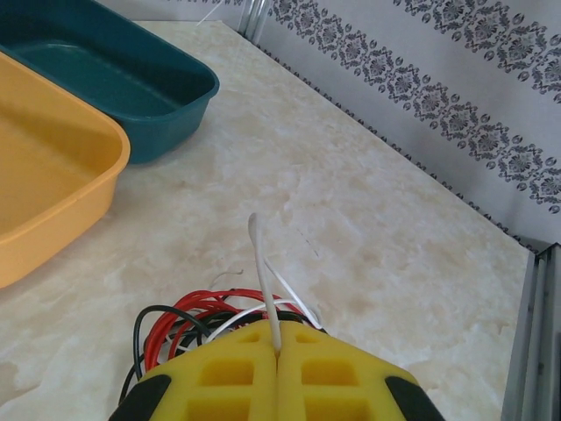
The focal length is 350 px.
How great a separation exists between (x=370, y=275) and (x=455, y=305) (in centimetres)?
10.7

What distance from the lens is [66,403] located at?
19.8 centimetres

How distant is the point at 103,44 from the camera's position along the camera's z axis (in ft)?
1.41

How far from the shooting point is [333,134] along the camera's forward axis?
0.55m

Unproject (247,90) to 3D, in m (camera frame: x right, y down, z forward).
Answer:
(-0.042, -0.192, 0.541)

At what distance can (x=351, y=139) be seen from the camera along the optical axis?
55.8 centimetres

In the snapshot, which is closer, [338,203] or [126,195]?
[126,195]

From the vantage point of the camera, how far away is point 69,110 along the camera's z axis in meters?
0.28

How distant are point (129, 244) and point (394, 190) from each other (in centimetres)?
36.9

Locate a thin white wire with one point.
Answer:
(260, 263)

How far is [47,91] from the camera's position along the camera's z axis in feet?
0.92

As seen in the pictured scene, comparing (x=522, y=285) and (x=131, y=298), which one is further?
(x=522, y=285)

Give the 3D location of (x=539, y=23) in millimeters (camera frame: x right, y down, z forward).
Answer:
(377, -271, 487)

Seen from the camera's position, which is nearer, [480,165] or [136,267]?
[136,267]

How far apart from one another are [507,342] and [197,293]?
1.118ft

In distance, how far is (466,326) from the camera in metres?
0.36

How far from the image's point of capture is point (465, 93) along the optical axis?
57.3 cm

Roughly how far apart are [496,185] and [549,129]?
0.11 metres
